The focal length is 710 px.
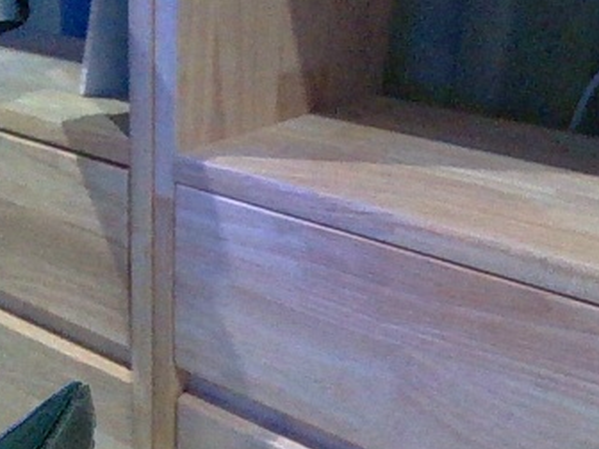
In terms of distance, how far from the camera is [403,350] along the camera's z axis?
0.395 meters

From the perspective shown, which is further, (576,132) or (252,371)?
(576,132)

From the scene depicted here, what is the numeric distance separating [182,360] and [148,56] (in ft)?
0.678

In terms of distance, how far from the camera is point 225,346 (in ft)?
1.535

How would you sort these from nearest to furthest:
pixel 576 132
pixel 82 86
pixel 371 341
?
pixel 371 341 → pixel 82 86 → pixel 576 132

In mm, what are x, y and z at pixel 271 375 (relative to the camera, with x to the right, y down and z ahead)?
(-18, 97, 454)

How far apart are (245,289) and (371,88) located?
28.7cm

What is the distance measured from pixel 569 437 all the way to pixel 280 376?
178 mm

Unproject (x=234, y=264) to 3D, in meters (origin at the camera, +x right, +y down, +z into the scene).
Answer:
(-0.040, 0.025, 0.441)

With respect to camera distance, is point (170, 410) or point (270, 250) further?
point (170, 410)

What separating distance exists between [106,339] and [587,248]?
35.0cm

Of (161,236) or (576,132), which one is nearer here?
(161,236)

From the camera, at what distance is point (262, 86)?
498 mm

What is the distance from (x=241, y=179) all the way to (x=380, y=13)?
284 millimetres

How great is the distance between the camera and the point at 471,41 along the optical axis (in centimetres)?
70.5

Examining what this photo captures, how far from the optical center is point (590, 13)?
63.9 cm

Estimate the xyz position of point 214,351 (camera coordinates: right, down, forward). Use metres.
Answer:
(-0.056, 0.086, 0.475)

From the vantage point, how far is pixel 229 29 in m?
0.448

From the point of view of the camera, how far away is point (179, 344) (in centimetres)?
49.1

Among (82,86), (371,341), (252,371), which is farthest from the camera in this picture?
(82,86)

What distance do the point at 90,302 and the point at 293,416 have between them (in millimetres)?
177

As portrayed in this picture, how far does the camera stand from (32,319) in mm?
580

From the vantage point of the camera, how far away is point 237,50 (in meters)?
0.461
